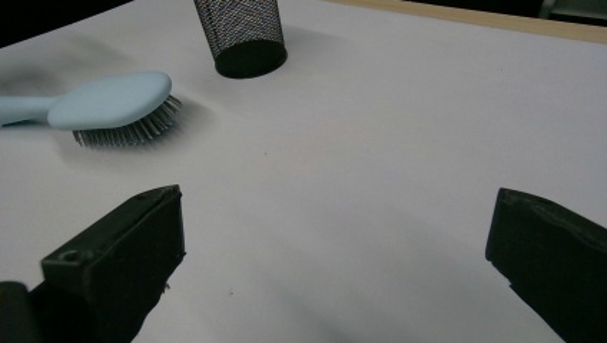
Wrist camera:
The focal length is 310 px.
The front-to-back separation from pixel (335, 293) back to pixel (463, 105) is 9 centimeters.
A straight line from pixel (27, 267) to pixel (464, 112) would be 33 centimeters long.
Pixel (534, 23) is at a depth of 38 centimeters.
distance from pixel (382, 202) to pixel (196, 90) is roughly 23 centimeters
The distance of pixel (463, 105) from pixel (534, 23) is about 23 centimeters.
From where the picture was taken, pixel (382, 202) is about 20 centimeters away.
